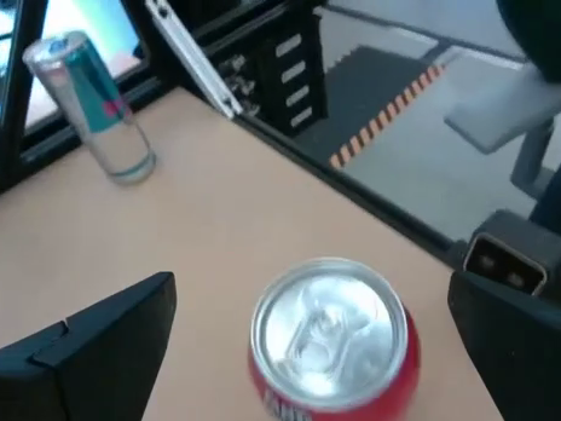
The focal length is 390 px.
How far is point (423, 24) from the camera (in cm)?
156.9
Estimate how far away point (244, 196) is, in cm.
35.6
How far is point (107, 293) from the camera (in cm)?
31.5
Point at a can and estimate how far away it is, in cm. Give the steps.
Pixel: (334, 342)
Edges: (249, 346), (418, 346)
Span in the image = 418 - 249 = 169 px
True span: about 5.7 cm
Depth = focal length * true span / span in the image = 390 * 5.7 / 169 = 13.2 cm
